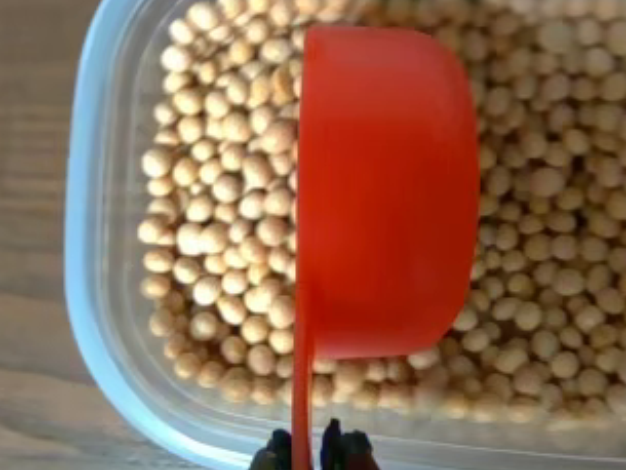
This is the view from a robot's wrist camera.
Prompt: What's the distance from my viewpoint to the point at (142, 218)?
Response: Approximately 14.6 cm.

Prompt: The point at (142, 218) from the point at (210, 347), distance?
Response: Approximately 3.2 cm.

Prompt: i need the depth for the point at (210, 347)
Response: Approximately 14.7 cm.

